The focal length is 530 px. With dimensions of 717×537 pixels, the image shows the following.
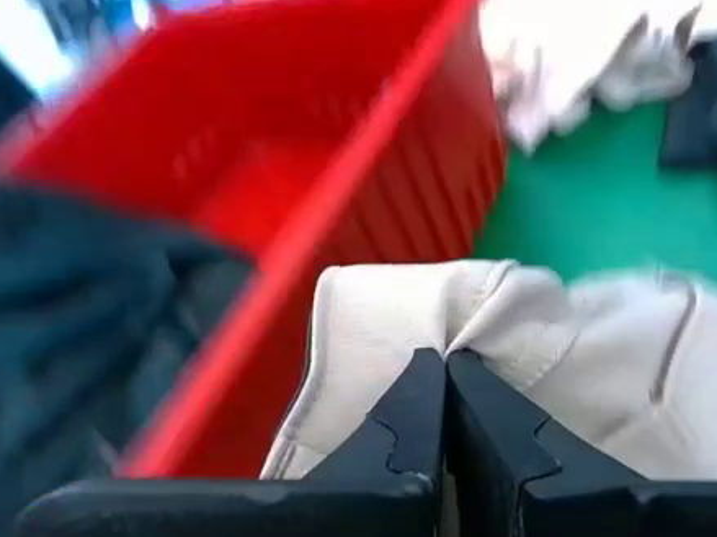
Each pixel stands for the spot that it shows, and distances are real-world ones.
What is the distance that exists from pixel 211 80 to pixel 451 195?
0.424 metres

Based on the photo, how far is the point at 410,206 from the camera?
36.6 cm

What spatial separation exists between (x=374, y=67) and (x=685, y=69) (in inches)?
12.19

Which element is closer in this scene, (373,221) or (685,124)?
(373,221)

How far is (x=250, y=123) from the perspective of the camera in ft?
2.429

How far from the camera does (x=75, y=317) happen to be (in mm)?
430

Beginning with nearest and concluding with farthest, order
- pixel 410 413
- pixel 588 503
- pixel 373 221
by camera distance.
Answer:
1. pixel 588 503
2. pixel 410 413
3. pixel 373 221

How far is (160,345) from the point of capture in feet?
1.366

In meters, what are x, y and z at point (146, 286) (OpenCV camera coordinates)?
(-0.175, 0.015, 0.451)

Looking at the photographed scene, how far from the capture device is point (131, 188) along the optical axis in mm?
645

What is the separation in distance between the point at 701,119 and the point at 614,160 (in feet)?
0.270

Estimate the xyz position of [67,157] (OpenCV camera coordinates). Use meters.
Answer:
(-0.309, -0.118, 0.588)

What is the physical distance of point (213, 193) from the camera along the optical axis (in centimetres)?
72.9

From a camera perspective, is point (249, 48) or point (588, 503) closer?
point (588, 503)

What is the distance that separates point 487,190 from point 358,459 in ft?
1.464

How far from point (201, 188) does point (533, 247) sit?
44.2 centimetres

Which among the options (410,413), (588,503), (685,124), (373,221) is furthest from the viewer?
(685,124)

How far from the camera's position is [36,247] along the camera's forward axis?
516 millimetres

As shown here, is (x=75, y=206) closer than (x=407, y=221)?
No

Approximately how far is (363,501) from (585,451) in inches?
1.54

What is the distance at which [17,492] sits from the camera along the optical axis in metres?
0.370

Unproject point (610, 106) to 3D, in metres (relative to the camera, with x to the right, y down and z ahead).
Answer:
(0.276, -0.177, 0.563)

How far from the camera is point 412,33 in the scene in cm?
50.6
